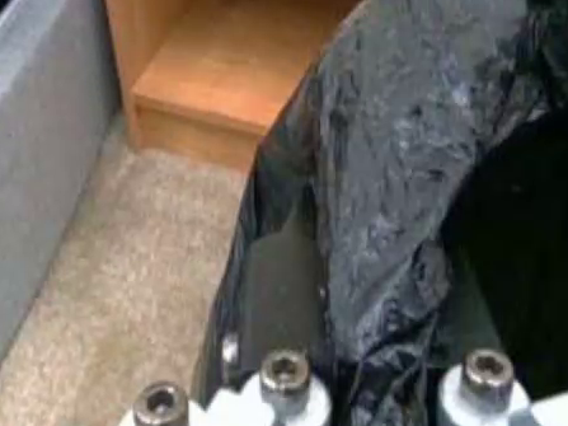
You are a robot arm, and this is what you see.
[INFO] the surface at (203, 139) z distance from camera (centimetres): 72.5
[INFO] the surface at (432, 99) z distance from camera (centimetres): 10.7
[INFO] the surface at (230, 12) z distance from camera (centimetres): 80.5
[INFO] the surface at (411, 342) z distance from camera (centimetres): 9.5
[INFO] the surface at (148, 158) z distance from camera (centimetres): 74.9
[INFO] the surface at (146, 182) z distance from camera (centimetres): 72.7
